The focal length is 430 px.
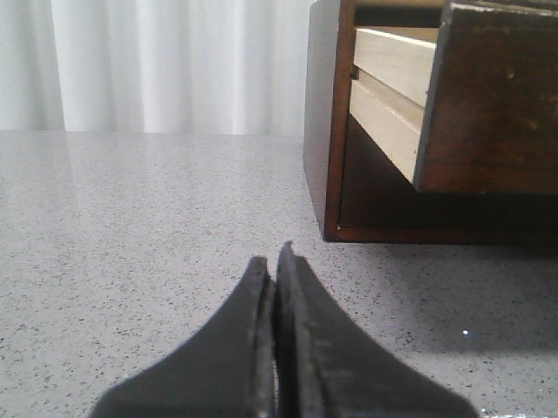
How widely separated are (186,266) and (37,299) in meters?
0.102

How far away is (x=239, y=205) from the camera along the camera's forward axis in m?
0.462

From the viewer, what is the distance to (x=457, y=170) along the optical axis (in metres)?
0.182

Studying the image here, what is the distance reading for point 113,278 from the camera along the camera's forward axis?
31.8cm

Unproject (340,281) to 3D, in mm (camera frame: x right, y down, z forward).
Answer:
(45, 68, 317)

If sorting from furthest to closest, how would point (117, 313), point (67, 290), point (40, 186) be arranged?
point (40, 186)
point (67, 290)
point (117, 313)

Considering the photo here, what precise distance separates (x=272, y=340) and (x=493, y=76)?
0.459ft

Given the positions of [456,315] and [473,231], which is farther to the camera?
[473,231]

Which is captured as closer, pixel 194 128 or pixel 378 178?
pixel 378 178

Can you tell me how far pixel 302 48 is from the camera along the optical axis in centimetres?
74.9

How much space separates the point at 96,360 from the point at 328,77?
272 millimetres

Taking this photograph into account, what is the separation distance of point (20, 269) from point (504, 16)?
351 mm

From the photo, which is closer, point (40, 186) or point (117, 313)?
point (117, 313)

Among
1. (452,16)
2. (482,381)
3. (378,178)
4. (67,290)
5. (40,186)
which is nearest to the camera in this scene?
(452,16)

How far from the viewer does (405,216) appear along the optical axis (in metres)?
0.371

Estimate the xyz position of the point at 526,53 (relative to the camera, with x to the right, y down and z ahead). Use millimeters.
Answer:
(94, -52, 164)

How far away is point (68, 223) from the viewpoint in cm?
41.2

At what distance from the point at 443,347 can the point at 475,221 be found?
15.7 cm

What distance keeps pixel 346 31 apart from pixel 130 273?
244 mm

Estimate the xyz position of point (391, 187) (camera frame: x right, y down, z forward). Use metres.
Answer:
(0.094, -0.002, 0.362)

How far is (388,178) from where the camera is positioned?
0.359m

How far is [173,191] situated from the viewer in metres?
0.501

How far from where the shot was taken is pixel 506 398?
21.7 cm
